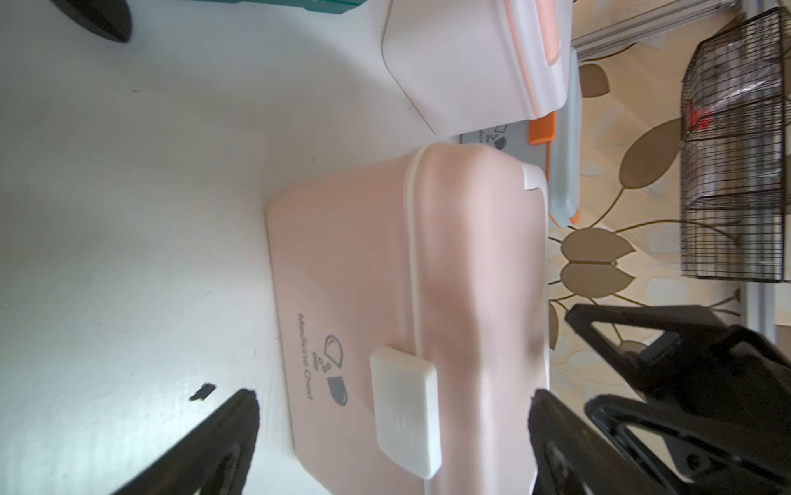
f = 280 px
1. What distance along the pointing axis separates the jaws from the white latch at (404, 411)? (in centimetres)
1.8 centimetres
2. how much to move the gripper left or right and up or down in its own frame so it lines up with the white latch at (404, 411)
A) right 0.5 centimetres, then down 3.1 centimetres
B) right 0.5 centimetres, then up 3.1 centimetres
A
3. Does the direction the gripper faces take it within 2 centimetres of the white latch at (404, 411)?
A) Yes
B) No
B
